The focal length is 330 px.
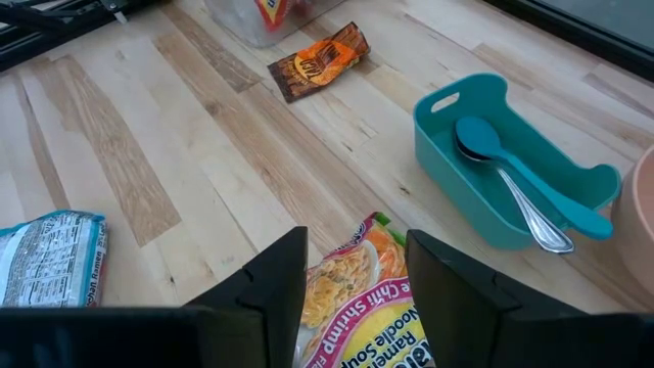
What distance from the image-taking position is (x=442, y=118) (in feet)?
1.11

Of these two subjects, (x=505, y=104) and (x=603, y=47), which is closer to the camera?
(x=505, y=104)

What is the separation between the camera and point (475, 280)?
0.07 m

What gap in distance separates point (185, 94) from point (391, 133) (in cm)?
26.8

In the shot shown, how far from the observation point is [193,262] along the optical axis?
1.012 ft

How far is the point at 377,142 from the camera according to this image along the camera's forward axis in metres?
0.36

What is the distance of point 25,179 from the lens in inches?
14.87

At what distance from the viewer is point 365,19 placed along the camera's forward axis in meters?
0.47

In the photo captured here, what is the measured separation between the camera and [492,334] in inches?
2.37

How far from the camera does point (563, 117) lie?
355 millimetres

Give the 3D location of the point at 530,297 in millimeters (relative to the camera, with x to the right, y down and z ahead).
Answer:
(38, 21, 62)

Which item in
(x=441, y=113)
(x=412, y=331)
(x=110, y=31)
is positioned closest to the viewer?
(x=412, y=331)

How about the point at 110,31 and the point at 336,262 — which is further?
the point at 110,31

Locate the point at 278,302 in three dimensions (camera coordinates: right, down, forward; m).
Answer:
(-0.010, 0.024, 0.068)

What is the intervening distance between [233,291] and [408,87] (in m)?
0.38

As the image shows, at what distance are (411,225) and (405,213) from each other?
0.01m

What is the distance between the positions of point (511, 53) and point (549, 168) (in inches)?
7.36

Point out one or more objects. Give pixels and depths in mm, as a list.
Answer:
- teal caddy (465, 198): 277 mm
- orange snack wrapper (319, 61): 424 mm
- shiny metal spoon (536, 221): 237 mm
